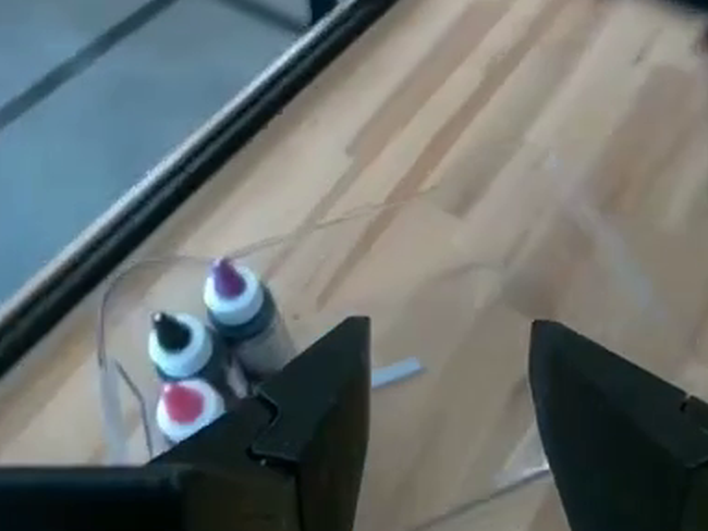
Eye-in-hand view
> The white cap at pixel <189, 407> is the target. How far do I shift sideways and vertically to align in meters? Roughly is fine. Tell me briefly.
It needs 0.11m to the left and 0.10m down.
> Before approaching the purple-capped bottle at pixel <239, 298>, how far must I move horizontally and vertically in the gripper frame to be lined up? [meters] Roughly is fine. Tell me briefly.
Go 0.09m to the left and 0.07m down.
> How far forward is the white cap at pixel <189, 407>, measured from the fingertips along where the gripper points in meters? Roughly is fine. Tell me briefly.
About 0.13m.
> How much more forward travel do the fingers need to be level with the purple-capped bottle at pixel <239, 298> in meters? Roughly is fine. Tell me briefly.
Close to 0.18m.
